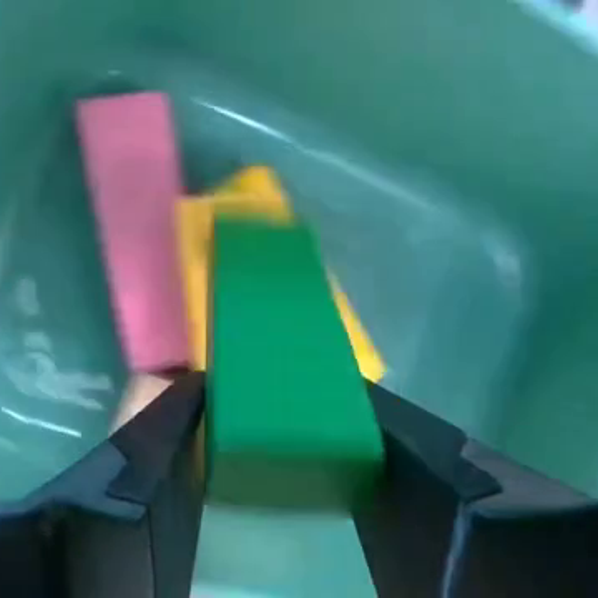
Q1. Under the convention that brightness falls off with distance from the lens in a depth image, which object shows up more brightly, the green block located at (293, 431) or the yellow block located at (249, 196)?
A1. the green block

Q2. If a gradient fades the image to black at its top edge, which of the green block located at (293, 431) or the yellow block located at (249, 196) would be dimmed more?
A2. the yellow block

